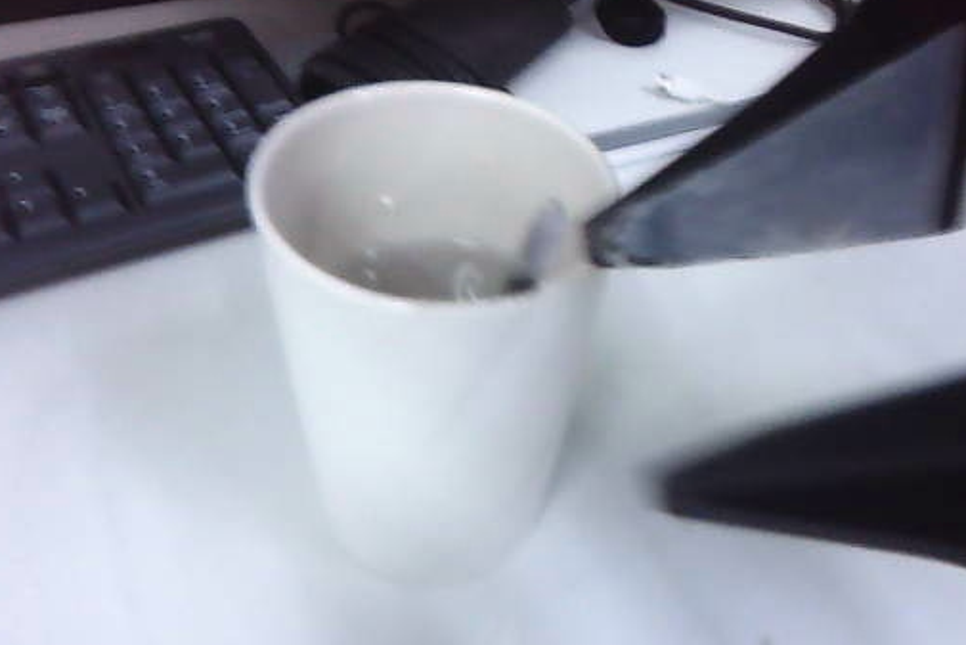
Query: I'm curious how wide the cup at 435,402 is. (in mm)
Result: 73 millimeters
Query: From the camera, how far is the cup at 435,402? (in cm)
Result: 19.4 centimeters
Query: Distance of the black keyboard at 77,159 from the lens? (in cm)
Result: 32.4 centimeters
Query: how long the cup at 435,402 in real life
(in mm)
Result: 139 millimeters
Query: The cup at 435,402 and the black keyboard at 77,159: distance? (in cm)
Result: 21.6 centimeters
